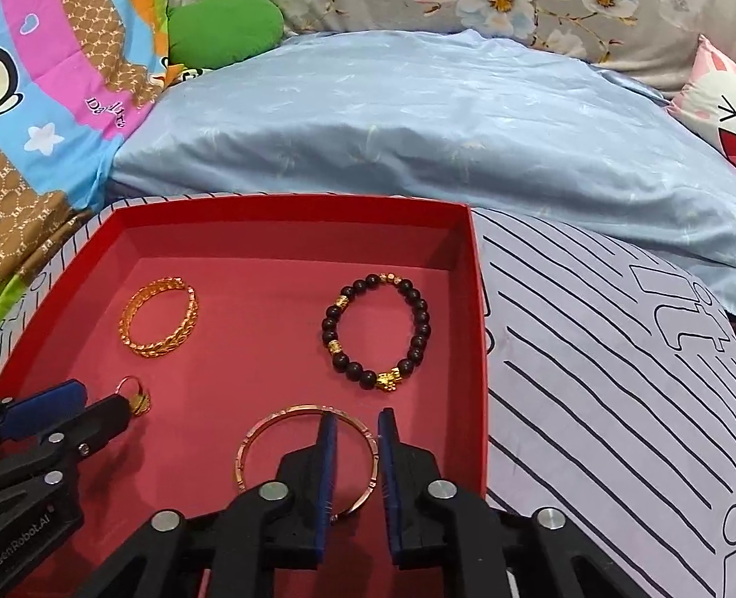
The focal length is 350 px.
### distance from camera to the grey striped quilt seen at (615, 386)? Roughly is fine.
In this image, the depth of the grey striped quilt seen at (615, 386) is roughly 151 mm.

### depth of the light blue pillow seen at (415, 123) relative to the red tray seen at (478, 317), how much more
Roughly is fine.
The front-to-back separation from the red tray seen at (478, 317) back to the light blue pillow seen at (415, 123) is 170 mm.

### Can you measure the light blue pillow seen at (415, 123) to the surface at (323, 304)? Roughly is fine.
The distance from the light blue pillow seen at (415, 123) to the surface at (323, 304) is 216 mm.

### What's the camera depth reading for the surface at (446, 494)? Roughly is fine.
The camera depth at the surface at (446, 494) is 70 mm.

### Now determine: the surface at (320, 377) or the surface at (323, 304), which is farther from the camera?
Of the surface at (320, 377) and the surface at (323, 304), the one sitting further away is the surface at (323, 304).

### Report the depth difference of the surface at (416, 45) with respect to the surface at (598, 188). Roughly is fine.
The depth of the surface at (416, 45) exceeds that of the surface at (598, 188) by 408 mm.

